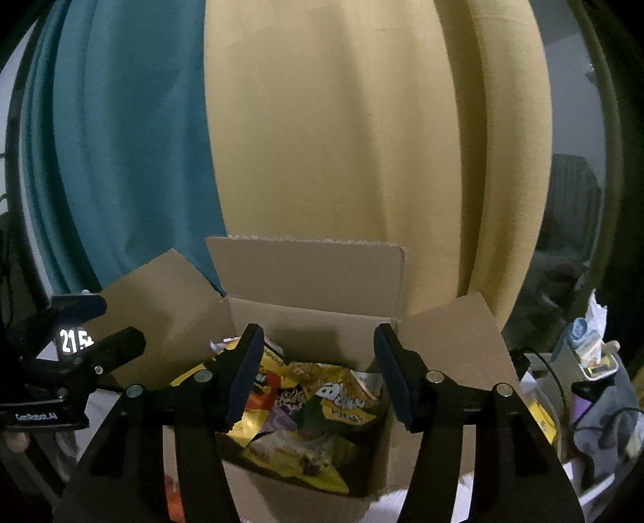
What's the camera depth reading for the point at (186,237)? Measure in meters. Digits only.
0.347
Depth of the point at (111,227) from the viewer? Measure in meters. Digits only.
0.258
What distance separates the point at (245,173) from the point at (111,227)? Measure in meters. Digits only.
0.216
Is it the case that the point at (391,192) lies farther from the camera than the point at (321,224)? Yes or no?
no
how far is the point at (391,192) from the point at (321,224) in real life
Measure in meters. Digits only.
0.083
Is distance camera to the point at (381,425) smaller than 0.11 metres? Yes or no?
no
